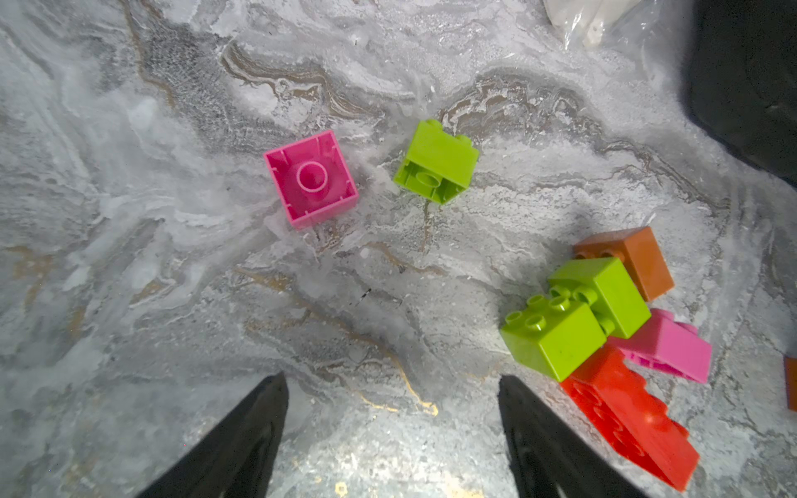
Judging by the picture, is the magenta brick at pixel (x=308, y=168) right of the gripper or left of it?
=> Left
Which side is the magenta brick at pixel (x=308, y=168) on compared to the lime brick at pixel (x=596, y=282) in the image, right or left?
=> Left
Would a 0.89 in advance along the gripper axis leave the fingertips short of the level of the lime brick at pixel (x=596, y=282)? (Y/N)
=> Y
